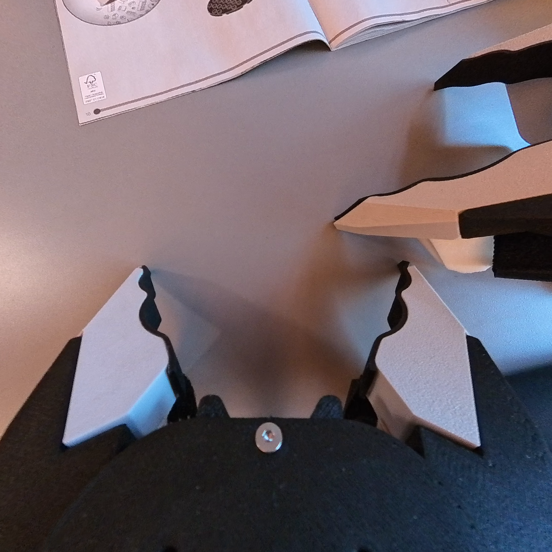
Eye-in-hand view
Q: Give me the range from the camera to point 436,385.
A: 6.4 cm.
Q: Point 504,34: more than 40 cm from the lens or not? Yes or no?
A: No.
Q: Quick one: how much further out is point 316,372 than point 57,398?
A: 6.8 cm.
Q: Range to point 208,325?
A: 13.7 cm.
